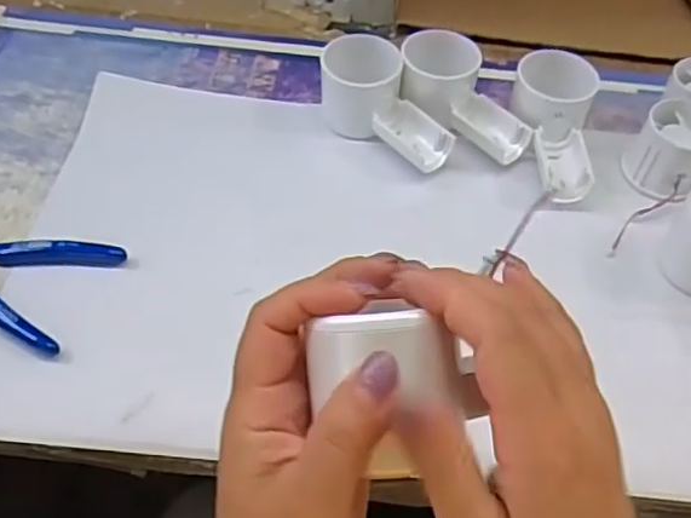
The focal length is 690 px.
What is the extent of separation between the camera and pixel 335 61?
0.499m

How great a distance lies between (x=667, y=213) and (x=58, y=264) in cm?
40.5

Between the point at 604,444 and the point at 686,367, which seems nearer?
the point at 604,444

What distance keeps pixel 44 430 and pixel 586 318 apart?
12.92 inches

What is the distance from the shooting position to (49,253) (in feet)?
1.441

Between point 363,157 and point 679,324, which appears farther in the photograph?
point 363,157

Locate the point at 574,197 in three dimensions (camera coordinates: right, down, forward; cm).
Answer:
(16.1, -4.3, 47.5)

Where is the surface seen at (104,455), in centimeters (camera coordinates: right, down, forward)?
(-13.1, 10.7, 38.0)

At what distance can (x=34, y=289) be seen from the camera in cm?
42.6

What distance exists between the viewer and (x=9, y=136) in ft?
1.696

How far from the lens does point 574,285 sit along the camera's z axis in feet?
1.484

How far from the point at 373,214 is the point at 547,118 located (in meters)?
0.148

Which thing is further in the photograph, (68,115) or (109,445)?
(68,115)

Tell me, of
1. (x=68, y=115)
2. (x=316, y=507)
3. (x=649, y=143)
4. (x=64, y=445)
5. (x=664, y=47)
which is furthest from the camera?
(x=664, y=47)

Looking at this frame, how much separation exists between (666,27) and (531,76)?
224 mm

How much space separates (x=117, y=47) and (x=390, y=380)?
0.457 m

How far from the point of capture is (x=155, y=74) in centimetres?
55.9

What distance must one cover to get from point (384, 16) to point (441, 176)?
19.0 centimetres

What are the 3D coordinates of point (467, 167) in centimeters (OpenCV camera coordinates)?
(9.1, -6.8, 50.5)

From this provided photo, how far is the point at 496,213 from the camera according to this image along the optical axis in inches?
19.16

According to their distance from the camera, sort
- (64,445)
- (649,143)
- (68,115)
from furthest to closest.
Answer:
(68,115), (649,143), (64,445)

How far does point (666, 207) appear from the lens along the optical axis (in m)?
0.471

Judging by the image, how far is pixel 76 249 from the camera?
440 mm
